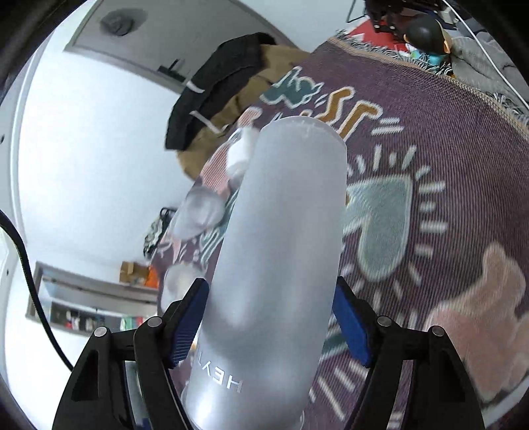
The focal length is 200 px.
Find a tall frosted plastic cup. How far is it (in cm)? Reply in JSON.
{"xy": [281, 251], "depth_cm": 10.0}
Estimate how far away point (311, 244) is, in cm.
10.2
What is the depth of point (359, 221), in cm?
19.8
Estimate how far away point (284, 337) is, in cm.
9.1
